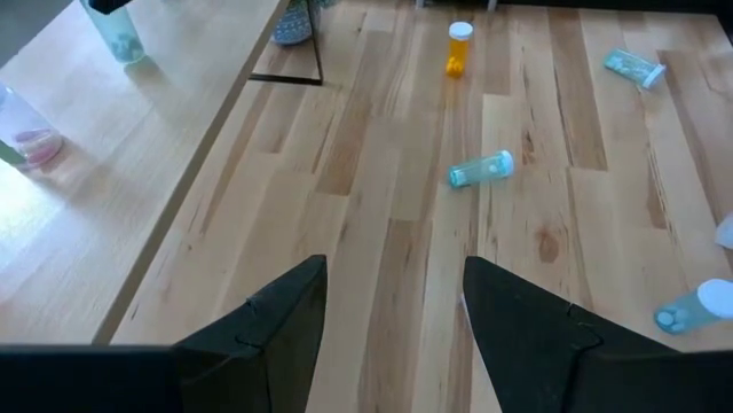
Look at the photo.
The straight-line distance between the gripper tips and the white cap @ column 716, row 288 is 282 millimeters.
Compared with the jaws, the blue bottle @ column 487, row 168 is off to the right.
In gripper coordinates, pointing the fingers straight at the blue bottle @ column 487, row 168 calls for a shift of 111 millimeters to the right and 35 millimeters down.
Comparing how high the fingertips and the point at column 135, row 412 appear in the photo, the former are higher.
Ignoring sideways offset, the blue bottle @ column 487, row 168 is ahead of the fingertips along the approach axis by 277 millimeters.
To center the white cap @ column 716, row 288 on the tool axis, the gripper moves 235 millimeters to the right and 86 millimeters down.
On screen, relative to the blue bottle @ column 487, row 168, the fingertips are lower.
